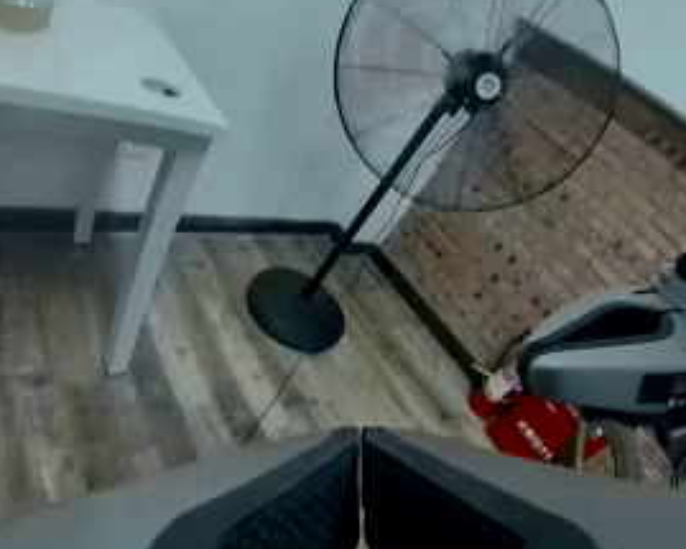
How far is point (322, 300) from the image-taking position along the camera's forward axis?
1.592 metres

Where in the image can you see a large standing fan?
(473,70)

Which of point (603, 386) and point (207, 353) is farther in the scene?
point (207, 353)

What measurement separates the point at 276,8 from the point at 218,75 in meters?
0.263

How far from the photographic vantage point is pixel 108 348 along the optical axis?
90.9 centimetres

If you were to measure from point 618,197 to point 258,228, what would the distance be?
1.455 m

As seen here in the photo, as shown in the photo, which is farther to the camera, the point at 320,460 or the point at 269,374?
the point at 269,374

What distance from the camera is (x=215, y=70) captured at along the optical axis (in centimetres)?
102.7

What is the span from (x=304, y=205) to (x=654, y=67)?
1486 millimetres

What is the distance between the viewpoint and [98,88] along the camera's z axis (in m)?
0.432

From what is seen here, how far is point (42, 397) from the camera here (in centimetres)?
80.4

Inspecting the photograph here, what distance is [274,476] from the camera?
8.0 cm

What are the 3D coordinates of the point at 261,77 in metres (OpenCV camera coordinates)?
(-0.265, -0.624, 1.127)

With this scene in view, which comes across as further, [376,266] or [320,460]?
[376,266]

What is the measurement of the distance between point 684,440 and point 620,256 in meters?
1.322

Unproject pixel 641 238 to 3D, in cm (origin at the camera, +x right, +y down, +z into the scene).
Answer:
(106.1, -11.5, 115.3)

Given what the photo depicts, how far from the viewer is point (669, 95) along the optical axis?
37.98 inches

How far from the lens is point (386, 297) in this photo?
1.845 meters
